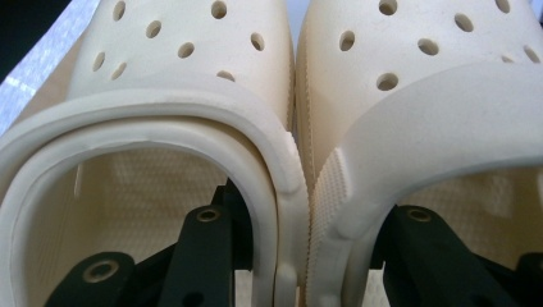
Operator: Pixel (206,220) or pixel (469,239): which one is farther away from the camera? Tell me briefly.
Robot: Pixel (469,239) is deeper.
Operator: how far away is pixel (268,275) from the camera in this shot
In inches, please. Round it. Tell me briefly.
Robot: The camera is 3 inches from pixel (268,275).
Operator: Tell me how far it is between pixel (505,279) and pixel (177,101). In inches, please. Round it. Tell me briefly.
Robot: 3 inches or so.
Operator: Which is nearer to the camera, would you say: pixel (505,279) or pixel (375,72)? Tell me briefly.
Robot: Going with pixel (505,279).
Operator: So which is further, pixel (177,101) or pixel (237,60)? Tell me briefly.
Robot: Looks like pixel (237,60).
